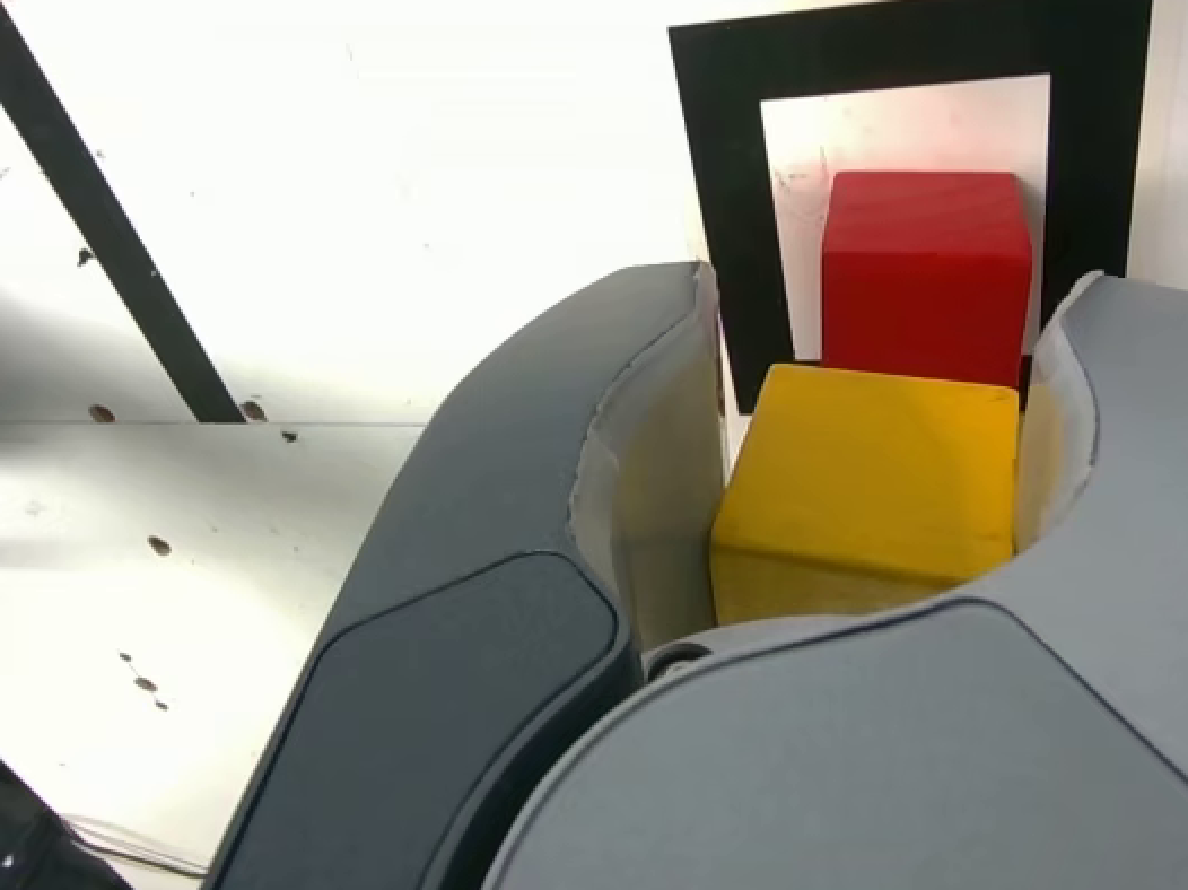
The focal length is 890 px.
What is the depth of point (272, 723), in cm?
40.9
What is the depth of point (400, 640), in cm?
7.0
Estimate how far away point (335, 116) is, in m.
0.22
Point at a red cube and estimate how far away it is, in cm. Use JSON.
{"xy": [924, 249], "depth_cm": 16.7}
